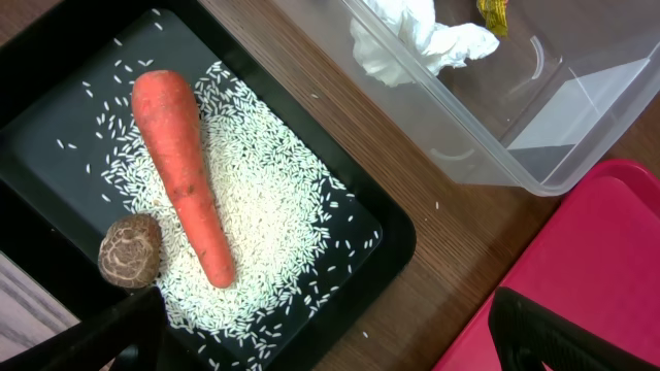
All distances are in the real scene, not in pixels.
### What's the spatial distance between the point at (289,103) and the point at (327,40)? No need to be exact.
68 millimetres.

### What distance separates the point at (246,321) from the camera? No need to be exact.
247 millimetres.

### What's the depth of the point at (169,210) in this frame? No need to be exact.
240 millimetres.

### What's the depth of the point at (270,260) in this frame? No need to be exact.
251 millimetres.

